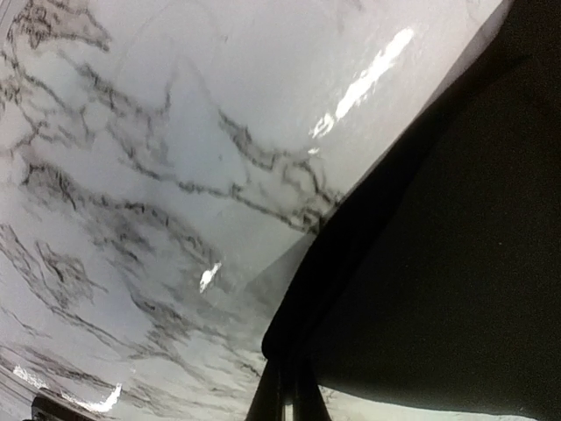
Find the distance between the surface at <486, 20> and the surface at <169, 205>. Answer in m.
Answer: About 0.12 m, straight-line.
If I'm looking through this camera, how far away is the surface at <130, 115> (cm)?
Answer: Its depth is about 7 cm.
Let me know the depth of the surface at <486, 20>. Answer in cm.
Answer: Depth: 7 cm.
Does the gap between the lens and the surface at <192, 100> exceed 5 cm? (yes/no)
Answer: yes
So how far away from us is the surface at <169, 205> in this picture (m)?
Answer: The surface at <169, 205> sits about 0.09 m away.
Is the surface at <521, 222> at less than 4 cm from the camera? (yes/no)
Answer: no
